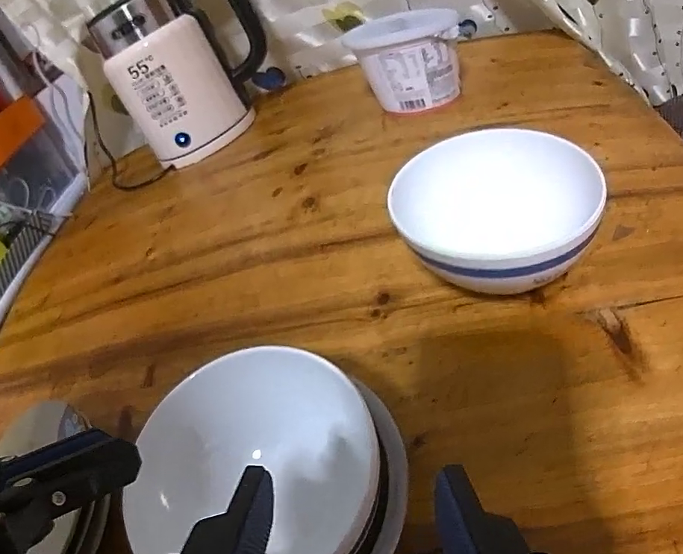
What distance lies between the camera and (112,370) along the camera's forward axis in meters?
0.32

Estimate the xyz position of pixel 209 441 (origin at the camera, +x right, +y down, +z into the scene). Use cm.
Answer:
(-5.9, 7.0, 18.6)

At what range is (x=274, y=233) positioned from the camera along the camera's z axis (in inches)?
14.31

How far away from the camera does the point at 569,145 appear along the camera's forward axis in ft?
0.72

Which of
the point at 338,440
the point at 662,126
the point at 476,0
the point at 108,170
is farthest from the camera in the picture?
the point at 108,170

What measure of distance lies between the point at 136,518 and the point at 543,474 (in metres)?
0.17

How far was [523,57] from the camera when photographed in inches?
18.80

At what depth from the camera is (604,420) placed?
0.17m

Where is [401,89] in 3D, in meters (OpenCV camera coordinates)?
(0.056, -0.182, 0.413)

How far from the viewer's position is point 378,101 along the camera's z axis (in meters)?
0.49

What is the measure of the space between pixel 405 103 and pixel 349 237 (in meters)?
0.18

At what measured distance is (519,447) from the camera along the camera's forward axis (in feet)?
0.59

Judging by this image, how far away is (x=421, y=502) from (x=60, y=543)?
0.653ft

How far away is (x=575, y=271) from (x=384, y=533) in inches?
7.09

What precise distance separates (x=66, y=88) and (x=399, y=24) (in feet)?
2.12

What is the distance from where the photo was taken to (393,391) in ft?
0.74

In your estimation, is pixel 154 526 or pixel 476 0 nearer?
pixel 154 526

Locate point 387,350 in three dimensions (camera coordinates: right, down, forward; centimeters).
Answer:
(2.5, 3.9, 24.5)

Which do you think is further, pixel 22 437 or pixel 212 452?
pixel 22 437

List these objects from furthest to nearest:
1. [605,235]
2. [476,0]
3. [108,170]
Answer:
[108,170], [476,0], [605,235]

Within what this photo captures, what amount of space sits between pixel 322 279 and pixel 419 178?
0.316 feet

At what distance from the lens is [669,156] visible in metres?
0.28

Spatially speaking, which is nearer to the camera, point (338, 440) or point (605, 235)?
point (338, 440)
